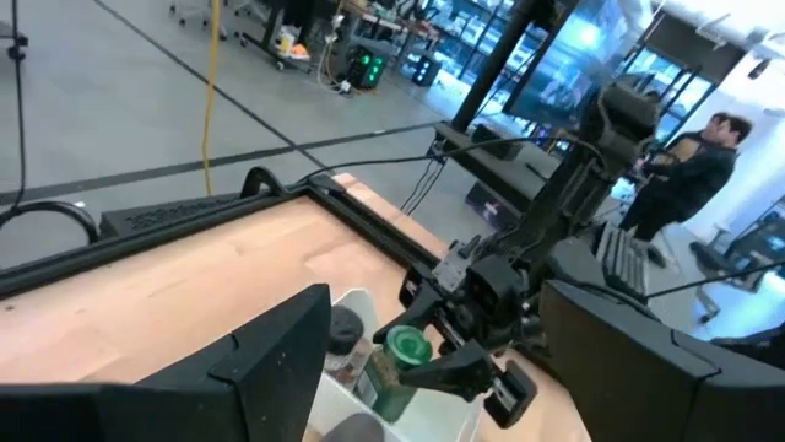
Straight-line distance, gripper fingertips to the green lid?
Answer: About 26.1 centimetres.
